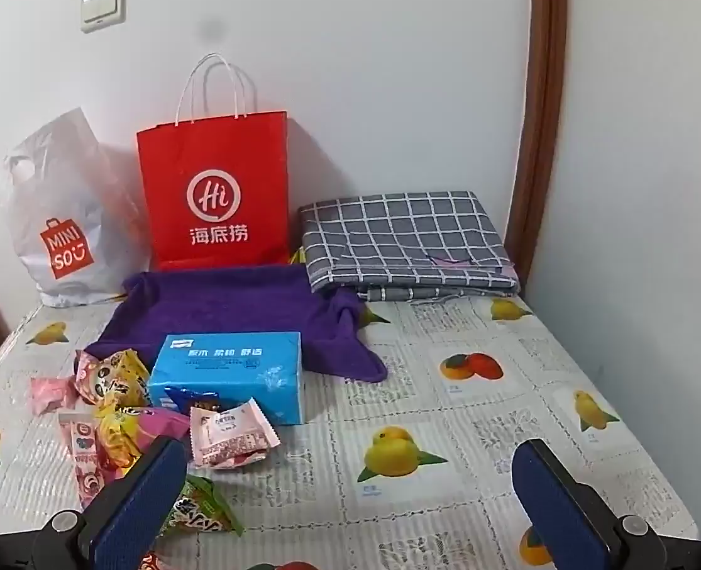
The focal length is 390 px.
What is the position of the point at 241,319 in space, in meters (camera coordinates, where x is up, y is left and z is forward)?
(-0.047, 0.155, 0.531)

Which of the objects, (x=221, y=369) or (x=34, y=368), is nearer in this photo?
(x=221, y=369)

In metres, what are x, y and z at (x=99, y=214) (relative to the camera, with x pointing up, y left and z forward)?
(0.121, 0.388, 0.504)

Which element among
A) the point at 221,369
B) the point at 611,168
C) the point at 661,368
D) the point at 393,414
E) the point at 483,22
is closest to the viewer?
the point at 221,369

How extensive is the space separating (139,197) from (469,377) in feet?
2.079

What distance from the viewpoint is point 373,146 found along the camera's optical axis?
0.674 meters

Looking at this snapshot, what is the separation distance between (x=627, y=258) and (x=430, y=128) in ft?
1.350

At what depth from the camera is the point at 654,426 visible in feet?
1.361

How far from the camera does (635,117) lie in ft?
1.411

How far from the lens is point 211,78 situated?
56.2cm

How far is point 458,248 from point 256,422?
466mm

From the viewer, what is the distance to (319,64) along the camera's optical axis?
0.583 m

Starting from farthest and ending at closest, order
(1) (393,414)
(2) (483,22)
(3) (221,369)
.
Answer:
(2) (483,22)
(1) (393,414)
(3) (221,369)

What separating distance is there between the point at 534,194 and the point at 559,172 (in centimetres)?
7.8

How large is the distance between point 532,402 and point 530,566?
0.202m

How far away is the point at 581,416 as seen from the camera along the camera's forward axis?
0.367 m

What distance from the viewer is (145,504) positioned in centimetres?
7.4

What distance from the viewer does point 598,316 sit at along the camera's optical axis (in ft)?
1.869

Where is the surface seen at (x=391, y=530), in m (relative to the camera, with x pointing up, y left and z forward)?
(-0.197, -0.034, 0.266)

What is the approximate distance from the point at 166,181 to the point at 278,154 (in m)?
0.177

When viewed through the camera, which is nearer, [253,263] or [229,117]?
[229,117]

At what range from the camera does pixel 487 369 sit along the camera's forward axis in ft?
1.480

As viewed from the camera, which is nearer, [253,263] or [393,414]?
[393,414]
